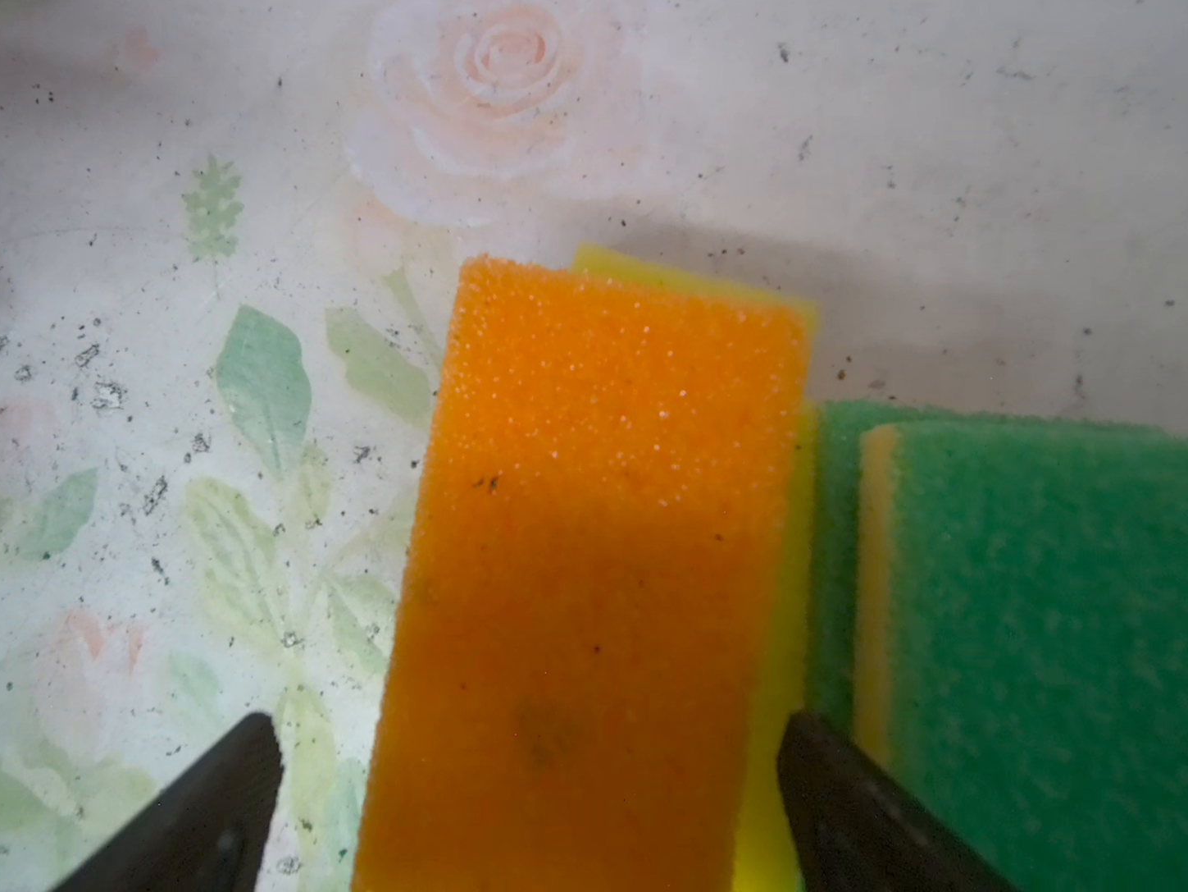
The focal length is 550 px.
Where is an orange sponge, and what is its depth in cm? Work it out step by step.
Position in the image: (611, 546)
Edges: (406, 572), (765, 626)
Size in pixels = sqrt((765 - 406)^2 + (626 - 572)^2) = 363 px
Physical size: about 6.4 cm
Depth = focal length * physical size / size in pixels = 550 * 6.4 / 363 = 9.7 cm
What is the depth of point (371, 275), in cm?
18.0
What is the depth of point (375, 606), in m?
0.17
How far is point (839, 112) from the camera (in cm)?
17.0
